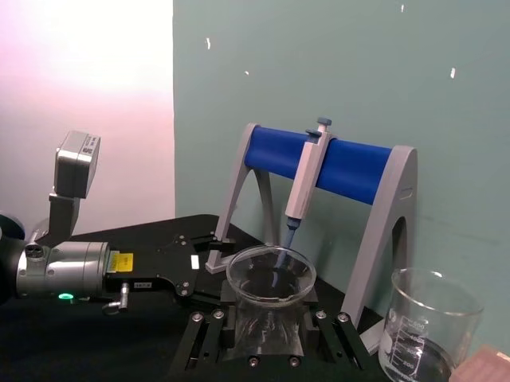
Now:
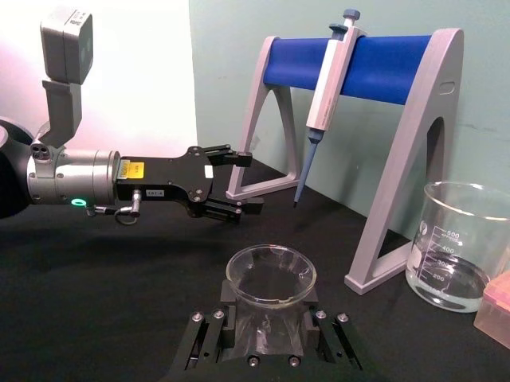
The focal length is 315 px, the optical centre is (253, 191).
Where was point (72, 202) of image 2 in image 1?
[60, 296]
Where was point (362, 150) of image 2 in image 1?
[335, 228]
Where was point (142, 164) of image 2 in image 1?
[131, 255]
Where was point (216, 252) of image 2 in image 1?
hidden
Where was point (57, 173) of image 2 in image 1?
[48, 269]
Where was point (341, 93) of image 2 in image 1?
[316, 186]
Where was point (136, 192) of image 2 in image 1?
[125, 285]
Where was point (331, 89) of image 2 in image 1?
[307, 184]
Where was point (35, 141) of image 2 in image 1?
[30, 241]
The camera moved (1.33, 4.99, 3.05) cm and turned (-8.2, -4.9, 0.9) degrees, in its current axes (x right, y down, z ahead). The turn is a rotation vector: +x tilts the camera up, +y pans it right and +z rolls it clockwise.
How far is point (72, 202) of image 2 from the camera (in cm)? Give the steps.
Same point in image 1: (60, 296)
Lens distortion: small
Corrected for the turn = (60, 296) rotated by (8.2, 4.9, -0.9) degrees = (102, 247)
Parallax in y = 247 - 202 = 45 px
Pixels from centre = 247 - 191 = 56 px
Depth = (focal length * move down - pixels from centre * move ahead) / parallax = (315 * 4.99 - 56 * 3.05) / 45 = (1571.85 - 170.8) / 45 = 1401.05 / 45 = 31.1 cm
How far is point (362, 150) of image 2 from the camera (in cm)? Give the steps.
Same point in image 1: (335, 228)
Lens distortion: small
Corrected for the turn = (335, 228) rotated by (8.2, 4.9, -0.9) degrees = (364, 182)
Parallax in y = 182 - 150 = 32 px
Pixels from centre = 182 - 191 = -9 px
Depth = (focal length * move down - pixels from centre * move ahead) / parallax = (315 * 4.99 - (-9) * 3.05) / 32 = (1571.85 - (-27.45)) / 32 = 1599.3 / 32 = 50.0 cm
